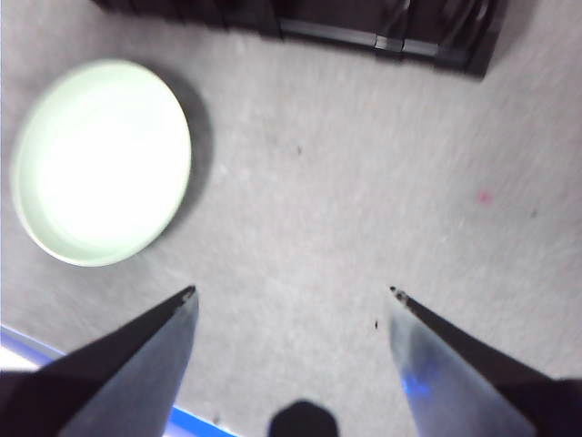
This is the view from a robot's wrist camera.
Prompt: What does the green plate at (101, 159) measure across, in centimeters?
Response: 19.7

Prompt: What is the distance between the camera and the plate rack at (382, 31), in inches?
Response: 13.8

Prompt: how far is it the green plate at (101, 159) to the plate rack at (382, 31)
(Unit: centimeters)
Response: 29.8

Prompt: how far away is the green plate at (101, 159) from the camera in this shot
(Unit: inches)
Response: 16.6

